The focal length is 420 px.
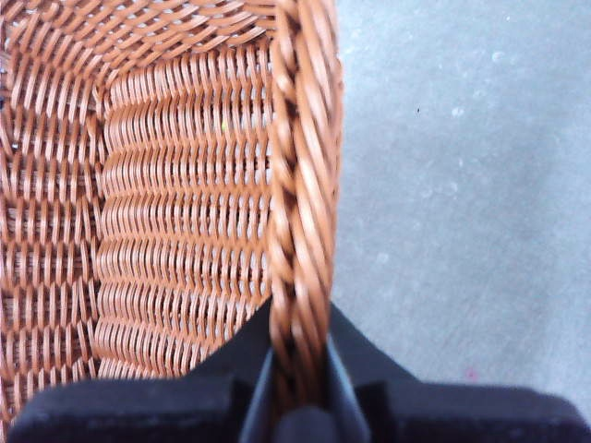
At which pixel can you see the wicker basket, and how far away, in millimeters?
(301,185), 89 millimeters

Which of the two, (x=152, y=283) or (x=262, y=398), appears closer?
(x=262, y=398)

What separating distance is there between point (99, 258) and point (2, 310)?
0.165ft

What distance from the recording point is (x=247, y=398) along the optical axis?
0.070 m

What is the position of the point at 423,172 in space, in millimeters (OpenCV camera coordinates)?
(125, -50, 431)

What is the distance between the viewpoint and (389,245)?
409mm

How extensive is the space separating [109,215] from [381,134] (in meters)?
0.312

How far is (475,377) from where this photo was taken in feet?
1.156

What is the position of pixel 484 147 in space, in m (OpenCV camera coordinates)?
(0.185, -0.075, 0.427)

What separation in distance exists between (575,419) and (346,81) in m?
0.479

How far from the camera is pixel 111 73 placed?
225mm

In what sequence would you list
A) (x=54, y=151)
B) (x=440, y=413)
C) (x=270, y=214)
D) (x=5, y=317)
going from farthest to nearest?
(x=54, y=151) > (x=5, y=317) > (x=270, y=214) > (x=440, y=413)

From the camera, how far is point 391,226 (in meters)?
0.416

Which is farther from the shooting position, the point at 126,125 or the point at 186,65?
the point at 126,125

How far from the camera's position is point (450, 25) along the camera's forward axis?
1.619 feet

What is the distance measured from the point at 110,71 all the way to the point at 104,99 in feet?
0.052

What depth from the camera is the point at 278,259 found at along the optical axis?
0.088m

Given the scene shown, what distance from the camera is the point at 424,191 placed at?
1.387 feet
